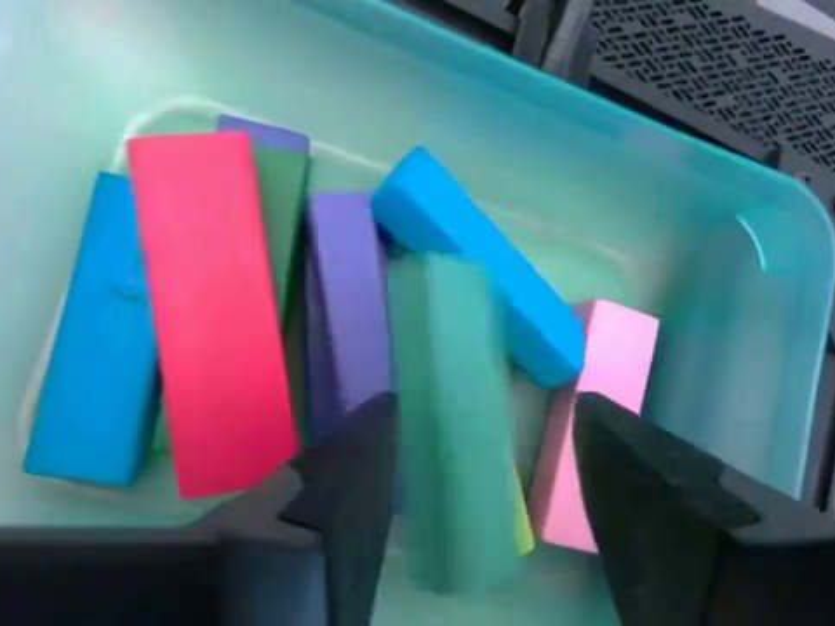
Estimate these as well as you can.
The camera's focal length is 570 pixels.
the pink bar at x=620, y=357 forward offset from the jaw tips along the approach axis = 2.5 inches
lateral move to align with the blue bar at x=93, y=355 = 3.7 inches left
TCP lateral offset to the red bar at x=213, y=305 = 2.2 inches left
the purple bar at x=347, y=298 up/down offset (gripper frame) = 0.5 inches up
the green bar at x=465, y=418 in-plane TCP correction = 0.1 inches left, 0.5 inches down
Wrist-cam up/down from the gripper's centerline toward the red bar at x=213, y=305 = up
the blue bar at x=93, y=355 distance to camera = 5.4 inches
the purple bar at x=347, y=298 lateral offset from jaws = 1.2 inches left
